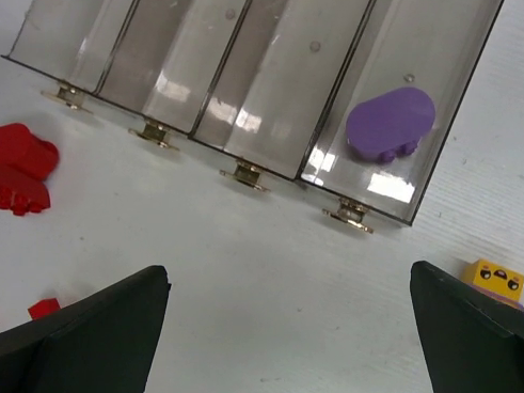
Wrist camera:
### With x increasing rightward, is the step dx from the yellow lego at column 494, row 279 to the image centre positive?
No

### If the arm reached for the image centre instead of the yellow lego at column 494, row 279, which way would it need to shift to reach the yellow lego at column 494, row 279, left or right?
Right

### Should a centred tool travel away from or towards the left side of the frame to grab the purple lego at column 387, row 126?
Away from

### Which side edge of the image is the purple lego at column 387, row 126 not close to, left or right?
Left

